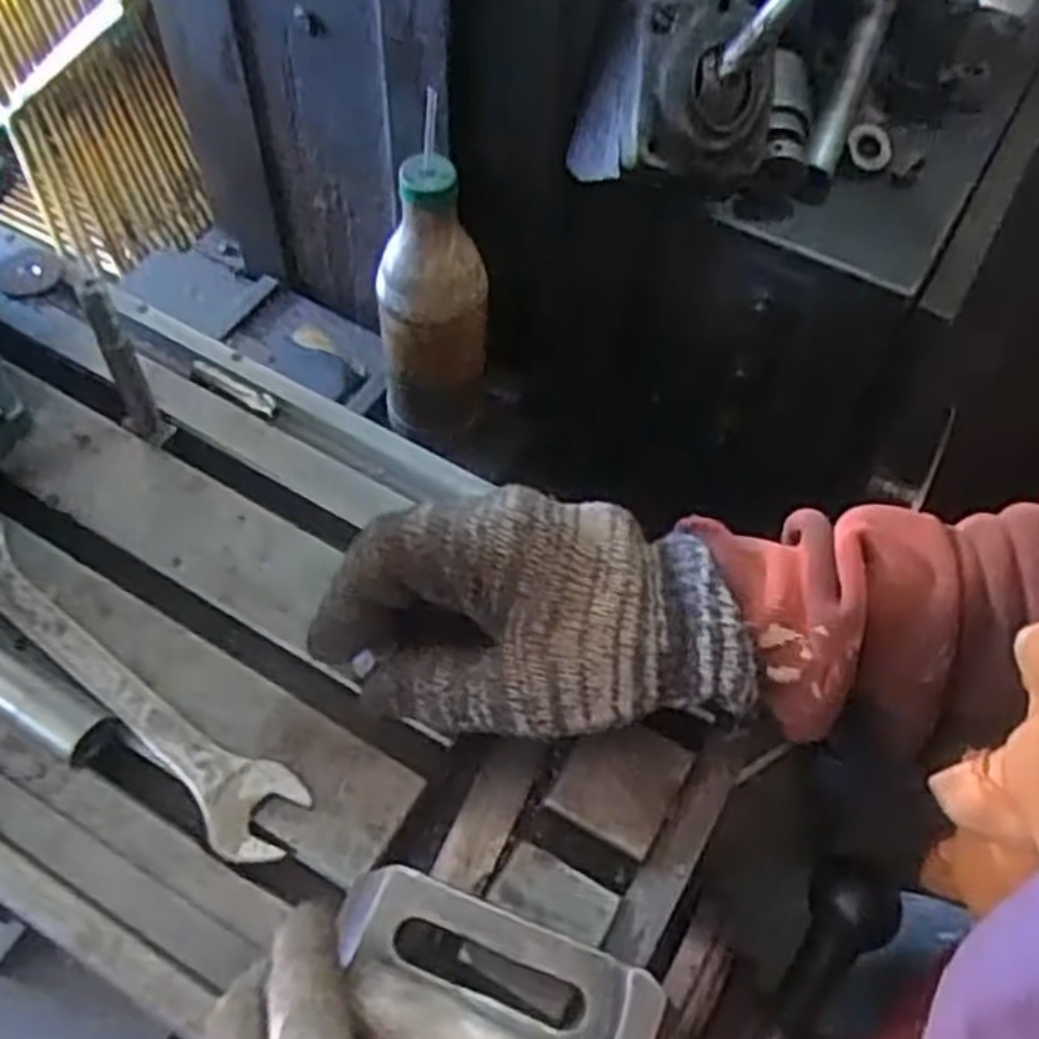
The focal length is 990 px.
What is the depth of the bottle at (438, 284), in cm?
59.3
